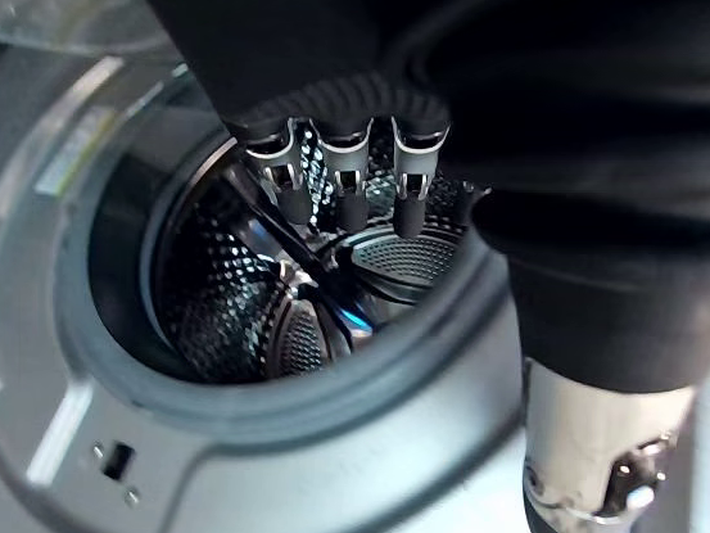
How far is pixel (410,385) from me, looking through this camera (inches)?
6.6 in
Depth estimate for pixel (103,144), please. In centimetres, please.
32.4 cm
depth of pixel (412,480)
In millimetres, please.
148 mm
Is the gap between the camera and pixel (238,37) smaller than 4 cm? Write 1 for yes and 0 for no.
0
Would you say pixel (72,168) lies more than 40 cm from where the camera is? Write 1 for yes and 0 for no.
0
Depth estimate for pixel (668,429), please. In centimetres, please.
6.5 cm
